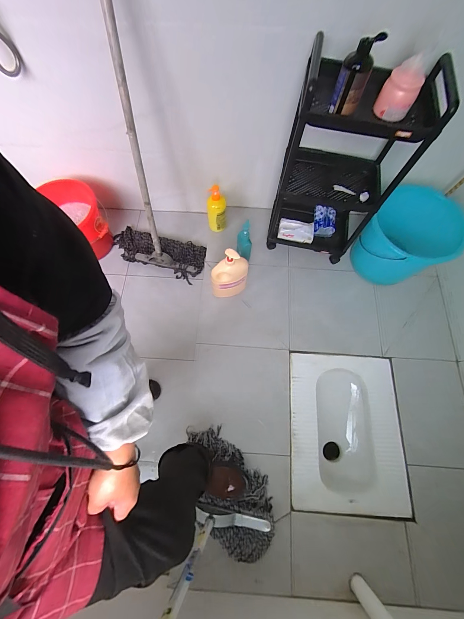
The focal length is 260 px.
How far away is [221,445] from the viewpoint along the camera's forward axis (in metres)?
0.960

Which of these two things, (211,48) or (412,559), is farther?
(412,559)

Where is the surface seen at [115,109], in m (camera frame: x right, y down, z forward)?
(-0.387, -0.666, 0.867)

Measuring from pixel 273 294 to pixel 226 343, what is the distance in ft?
1.011

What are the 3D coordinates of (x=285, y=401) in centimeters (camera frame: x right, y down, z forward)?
(21.1, 36.1, 102.9)

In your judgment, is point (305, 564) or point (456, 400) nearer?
point (305, 564)

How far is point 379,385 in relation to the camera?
3.463ft

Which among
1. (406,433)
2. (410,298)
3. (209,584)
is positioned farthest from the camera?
(410,298)

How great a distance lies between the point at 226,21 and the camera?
534 millimetres

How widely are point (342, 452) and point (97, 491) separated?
100.4 centimetres

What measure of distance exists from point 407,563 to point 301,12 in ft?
4.899

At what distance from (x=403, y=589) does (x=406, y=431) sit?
0.461 meters

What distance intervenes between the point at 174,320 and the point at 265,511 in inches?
31.80

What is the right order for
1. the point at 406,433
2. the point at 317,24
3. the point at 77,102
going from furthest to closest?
the point at 406,433
the point at 77,102
the point at 317,24

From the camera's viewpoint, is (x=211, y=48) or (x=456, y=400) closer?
(x=211, y=48)

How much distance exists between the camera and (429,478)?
927 mm

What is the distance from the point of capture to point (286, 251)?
1.232 metres

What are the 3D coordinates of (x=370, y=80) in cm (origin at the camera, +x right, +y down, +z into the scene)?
(38.3, -63.3, 71.6)

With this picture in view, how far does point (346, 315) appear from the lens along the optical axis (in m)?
1.175

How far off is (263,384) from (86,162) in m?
1.248

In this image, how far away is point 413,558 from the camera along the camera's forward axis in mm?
829

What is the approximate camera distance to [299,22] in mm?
570

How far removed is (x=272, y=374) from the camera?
107.2 centimetres
